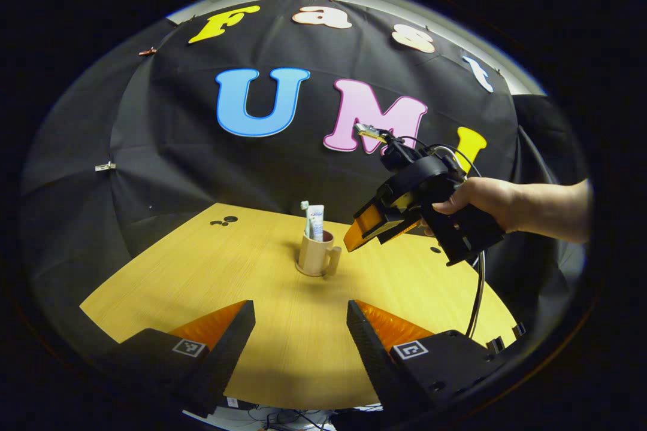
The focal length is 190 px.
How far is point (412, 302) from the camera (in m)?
0.346
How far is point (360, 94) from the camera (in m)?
0.490
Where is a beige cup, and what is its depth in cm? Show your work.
Position in the image: (318, 250)
Opposite edges: (300, 249), (339, 258)
Apparent span = sqrt((339 - 300)**2 + (258 - 249)**2) = 40 px
Real span ~ 9.1 cm
Depth = focal length * real span / apparent span = 190 * 9.1 / 40 = 43.2 cm
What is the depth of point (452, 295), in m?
0.359
